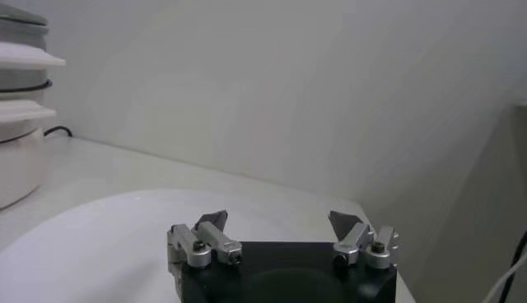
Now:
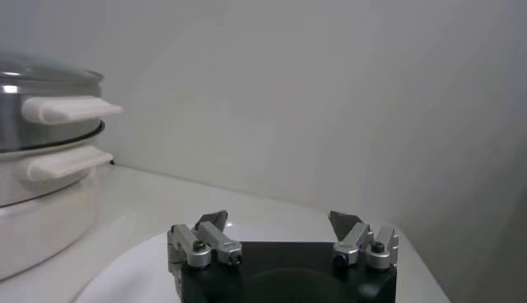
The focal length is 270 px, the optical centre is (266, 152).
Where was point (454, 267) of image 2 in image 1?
[407, 244]
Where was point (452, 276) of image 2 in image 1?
[405, 252]
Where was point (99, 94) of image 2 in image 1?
[44, 48]
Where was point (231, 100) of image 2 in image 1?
[195, 73]
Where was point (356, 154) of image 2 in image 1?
[318, 132]
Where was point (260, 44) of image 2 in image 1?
[226, 16]
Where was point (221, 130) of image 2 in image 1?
[184, 103]
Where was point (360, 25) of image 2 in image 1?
[325, 1]
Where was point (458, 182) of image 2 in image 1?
[413, 162]
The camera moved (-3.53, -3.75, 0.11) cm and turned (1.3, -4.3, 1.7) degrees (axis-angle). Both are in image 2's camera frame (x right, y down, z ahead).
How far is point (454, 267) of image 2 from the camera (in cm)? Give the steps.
Match in image 1: (407, 244)
Lens distortion: small
With the camera's turn undone = (407, 244) rotated by (-1.3, 4.3, -1.7) degrees = (438, 250)
Parallax in y = 250 - 267 = -17 px
Pixels from centre = 250 - 152 = 98 px
Depth = (focal length × move down - pixels from centre × move ahead) / parallax = (270 × (-3.75) - 98 × 0.11) / (-17) = (-1012.5 - 10.78) / (-17) = -1023.28 / (-17) = 60.2 cm
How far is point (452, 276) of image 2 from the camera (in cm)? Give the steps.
Match in image 1: (405, 252)
Lens distortion: small
With the camera's turn undone = (405, 252) rotated by (-1.3, 4.3, -1.7) degrees = (436, 259)
Parallax in y = 259 - 276 = -17 px
Pixels from centre = 259 - 152 = 107 px
Depth = (focal length × move down - pixels from centre × move ahead) / parallax = (270 × (-3.75) - 107 × 0.11) / (-17) = (-1012.5 - 11.77) / (-17) = -1024.27 / (-17) = 60.3 cm
